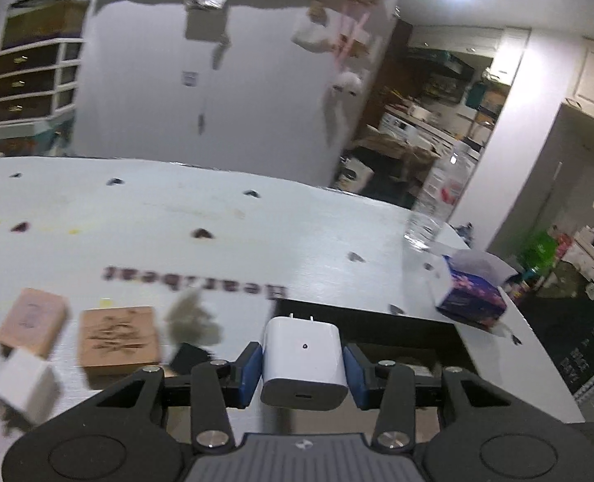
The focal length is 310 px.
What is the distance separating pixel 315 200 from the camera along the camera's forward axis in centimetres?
61.2

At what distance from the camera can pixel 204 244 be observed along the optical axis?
1.299 feet

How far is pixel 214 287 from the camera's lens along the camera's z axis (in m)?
0.334

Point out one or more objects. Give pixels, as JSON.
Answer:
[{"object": "small white cube", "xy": [26, 383]}]

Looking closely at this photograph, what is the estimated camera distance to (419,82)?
2.962m

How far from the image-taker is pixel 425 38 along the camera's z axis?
2.434 meters

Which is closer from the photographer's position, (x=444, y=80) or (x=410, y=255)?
(x=410, y=255)

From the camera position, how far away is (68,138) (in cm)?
92.3

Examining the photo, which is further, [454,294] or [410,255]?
[410,255]

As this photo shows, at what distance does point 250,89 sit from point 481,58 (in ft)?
6.655

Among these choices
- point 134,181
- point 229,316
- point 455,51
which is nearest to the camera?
point 229,316

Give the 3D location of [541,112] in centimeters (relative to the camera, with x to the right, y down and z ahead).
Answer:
(136.9, -79.4, 122.3)

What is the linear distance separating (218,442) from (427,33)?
11.411 feet

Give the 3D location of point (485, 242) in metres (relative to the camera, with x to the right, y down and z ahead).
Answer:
(1.137, -0.024, 1.610)

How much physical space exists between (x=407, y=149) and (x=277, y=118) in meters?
0.533

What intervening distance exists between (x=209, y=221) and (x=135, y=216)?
11.3 centimetres

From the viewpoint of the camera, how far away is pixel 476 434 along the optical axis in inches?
1.97

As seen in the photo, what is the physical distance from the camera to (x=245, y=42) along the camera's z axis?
3.061 ft
